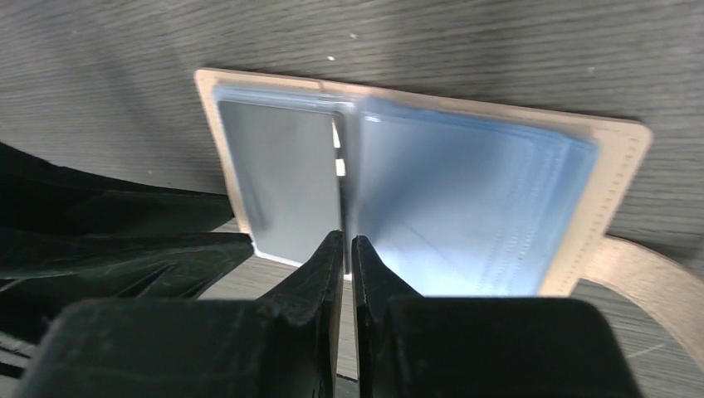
1. How far apart are the spot at pixel (286, 73) and the grey-silver credit card at pixel (283, 174) in real space, point to point, in centimetres? Tell me briefly.
The distance is about 4.5 cm.
2. How far apart are the spot at pixel (452, 356) and the peach-beige card holder at pixel (618, 165) in real space, point to point, in centimetres? Tell me briefly.
The distance is about 10.6 cm.
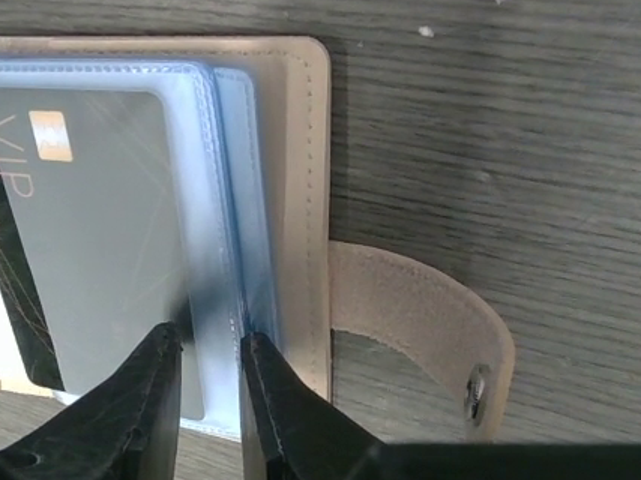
3. How far apart are the spot at pixel (368, 114) and the grey card at pixel (93, 221) in real space, point to point, in centimetres? Tell me briefly.
The distance is about 6.3 cm.
4. How far apart are the spot at pixel (455, 104) and the spot at pixel (251, 284) in real space, point to point, in centimetres? Tell me briefly.
The distance is about 5.4 cm.
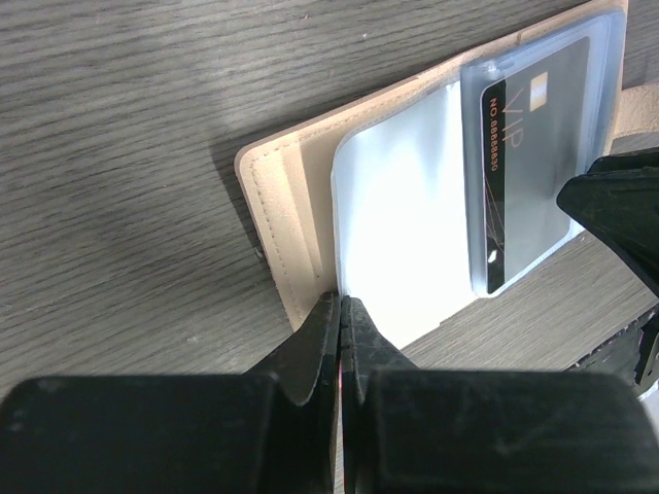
5. How far apart are the spot at pixel (604, 317) and the grey card at pixel (532, 154) in real space, point to point, in centimetres? Tell me briefly.
The distance is about 17.9 cm.
6. How far apart are the spot at pixel (68, 301) and the spot at pixel (494, 103) in real space, point to point, in centimetres? Tell me briefly.
The distance is about 13.5 cm.
